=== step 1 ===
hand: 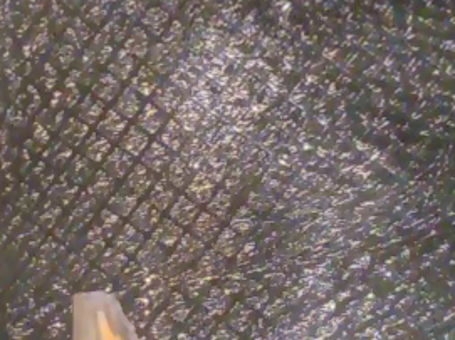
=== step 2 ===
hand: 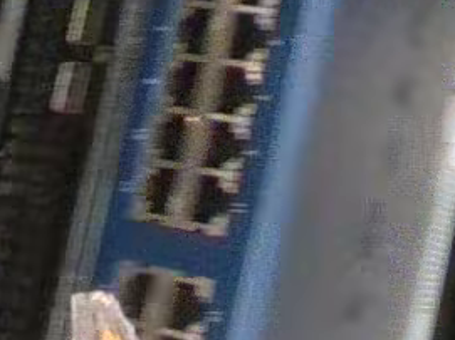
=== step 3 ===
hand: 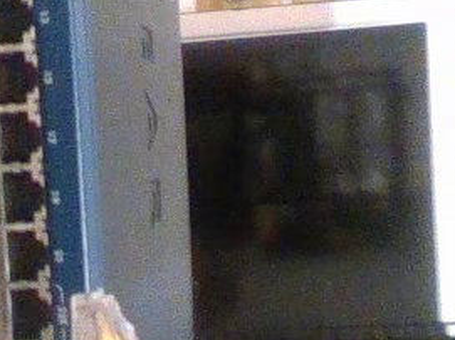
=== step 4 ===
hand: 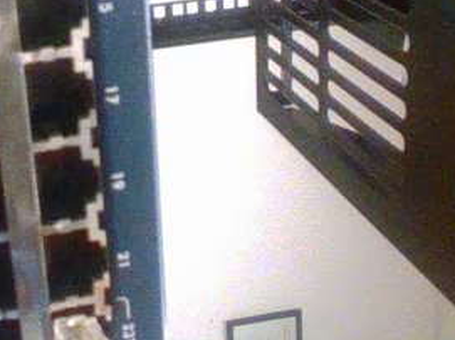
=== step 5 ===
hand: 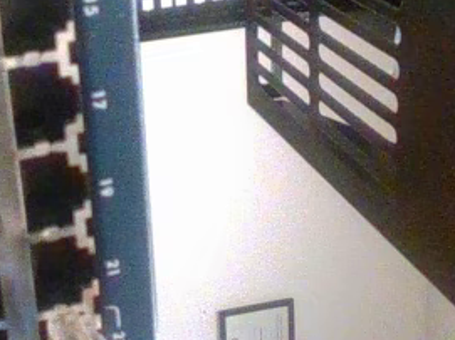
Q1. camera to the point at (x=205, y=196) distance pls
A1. 3.640m.

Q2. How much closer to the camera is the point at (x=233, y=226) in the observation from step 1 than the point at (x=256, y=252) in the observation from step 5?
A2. 3.465m.

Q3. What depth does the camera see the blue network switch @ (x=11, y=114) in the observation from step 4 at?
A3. 0.144m.

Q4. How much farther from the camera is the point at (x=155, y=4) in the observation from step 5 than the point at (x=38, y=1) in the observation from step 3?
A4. 0.686m.

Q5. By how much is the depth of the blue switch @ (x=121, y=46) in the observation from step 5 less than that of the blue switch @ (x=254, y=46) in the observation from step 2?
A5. 0.113m.

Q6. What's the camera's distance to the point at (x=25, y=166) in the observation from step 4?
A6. 0.148m.

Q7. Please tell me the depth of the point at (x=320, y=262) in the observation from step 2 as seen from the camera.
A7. 0.304m.

